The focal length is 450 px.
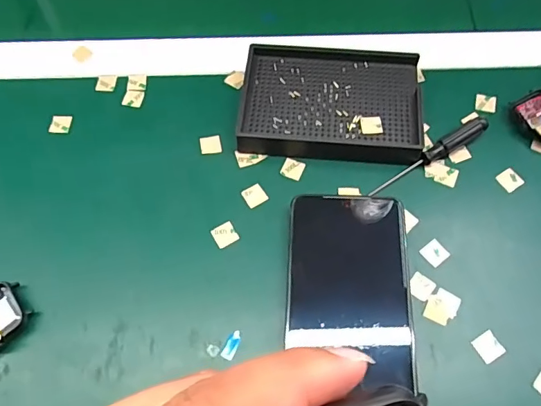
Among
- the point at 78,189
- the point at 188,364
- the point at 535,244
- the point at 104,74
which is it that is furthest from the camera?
the point at 104,74

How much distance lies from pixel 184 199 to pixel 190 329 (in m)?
0.09

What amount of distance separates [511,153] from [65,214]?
0.34 metres

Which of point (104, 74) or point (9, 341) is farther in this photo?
point (104, 74)

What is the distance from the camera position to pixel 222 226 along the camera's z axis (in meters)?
0.32

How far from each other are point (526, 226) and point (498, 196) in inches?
1.11

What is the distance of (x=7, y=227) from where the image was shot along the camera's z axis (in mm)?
338

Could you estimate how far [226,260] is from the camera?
0.31 metres

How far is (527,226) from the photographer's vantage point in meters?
0.32

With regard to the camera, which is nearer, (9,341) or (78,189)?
(9,341)

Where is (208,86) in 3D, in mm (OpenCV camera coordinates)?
(-52, -97, 381)

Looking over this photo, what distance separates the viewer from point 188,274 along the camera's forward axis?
30.9 cm

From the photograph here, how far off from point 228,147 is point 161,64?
0.349ft

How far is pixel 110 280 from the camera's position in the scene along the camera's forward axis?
30.7cm

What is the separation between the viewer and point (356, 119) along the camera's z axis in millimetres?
340

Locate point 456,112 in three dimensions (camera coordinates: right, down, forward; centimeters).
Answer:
(14.9, -7.2, 35.7)

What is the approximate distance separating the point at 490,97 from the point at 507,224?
0.361 ft

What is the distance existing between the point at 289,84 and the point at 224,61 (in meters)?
0.07

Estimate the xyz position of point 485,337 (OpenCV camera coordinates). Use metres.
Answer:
(0.136, 0.085, 0.282)

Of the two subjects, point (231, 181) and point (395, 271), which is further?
point (231, 181)

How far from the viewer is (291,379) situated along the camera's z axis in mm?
102

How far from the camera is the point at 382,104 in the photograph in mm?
347

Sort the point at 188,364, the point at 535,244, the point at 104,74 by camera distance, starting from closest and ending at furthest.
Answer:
the point at 188,364 < the point at 535,244 < the point at 104,74
